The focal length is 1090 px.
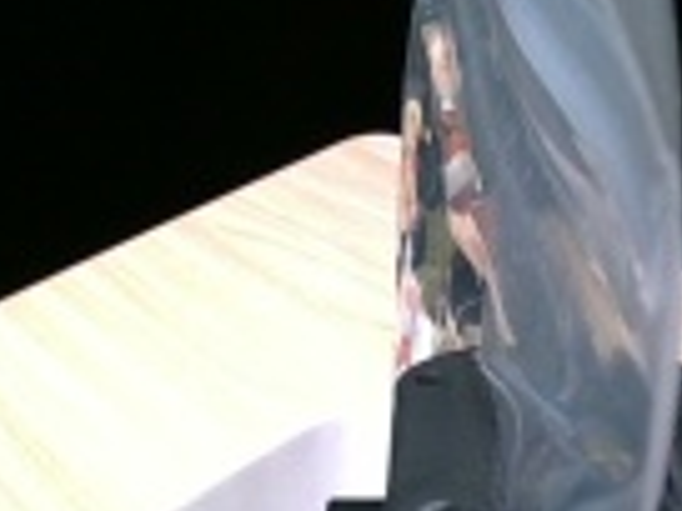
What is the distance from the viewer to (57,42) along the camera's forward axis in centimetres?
80.6

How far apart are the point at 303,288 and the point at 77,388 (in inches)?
4.12

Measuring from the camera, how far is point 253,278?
0.494 m

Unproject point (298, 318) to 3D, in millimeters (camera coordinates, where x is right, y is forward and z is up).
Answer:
(-17, 464, -27)

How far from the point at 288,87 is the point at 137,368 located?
1.677 feet

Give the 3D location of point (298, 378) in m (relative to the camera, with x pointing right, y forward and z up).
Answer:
(-0.016, 0.432, -0.049)

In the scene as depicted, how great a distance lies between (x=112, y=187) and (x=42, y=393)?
44.6 cm

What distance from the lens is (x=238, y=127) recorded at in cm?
91.4

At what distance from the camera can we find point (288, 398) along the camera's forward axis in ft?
1.384

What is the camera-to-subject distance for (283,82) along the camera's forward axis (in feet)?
3.021

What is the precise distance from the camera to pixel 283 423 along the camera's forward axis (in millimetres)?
411

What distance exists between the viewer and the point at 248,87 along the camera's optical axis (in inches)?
35.59

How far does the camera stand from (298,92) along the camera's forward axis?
92.8 cm

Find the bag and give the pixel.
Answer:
(549, 212)
